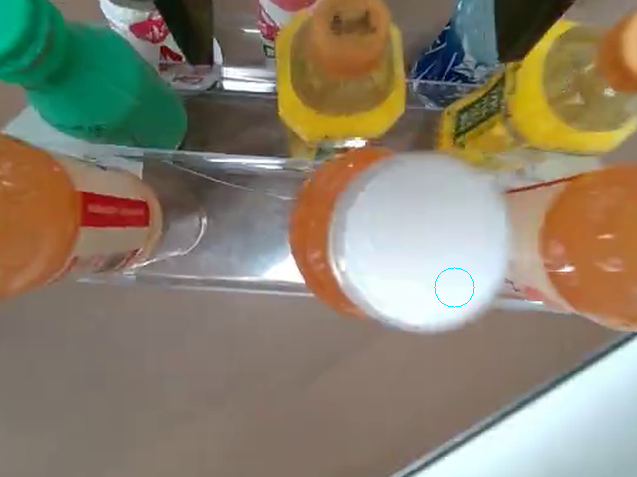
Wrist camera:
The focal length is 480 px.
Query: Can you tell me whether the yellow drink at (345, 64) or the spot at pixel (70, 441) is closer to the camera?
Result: yellow drink at (345, 64)
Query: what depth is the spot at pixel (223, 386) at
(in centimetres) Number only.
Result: 48.2
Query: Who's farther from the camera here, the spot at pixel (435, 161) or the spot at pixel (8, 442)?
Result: spot at pixel (8, 442)
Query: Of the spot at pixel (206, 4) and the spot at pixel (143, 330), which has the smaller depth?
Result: spot at pixel (206, 4)
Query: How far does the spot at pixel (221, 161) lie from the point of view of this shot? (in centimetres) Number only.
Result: 28.9
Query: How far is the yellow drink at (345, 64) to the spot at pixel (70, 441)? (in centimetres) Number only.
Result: 48.1
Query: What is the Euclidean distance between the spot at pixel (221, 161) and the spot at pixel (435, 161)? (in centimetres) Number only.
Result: 20.7
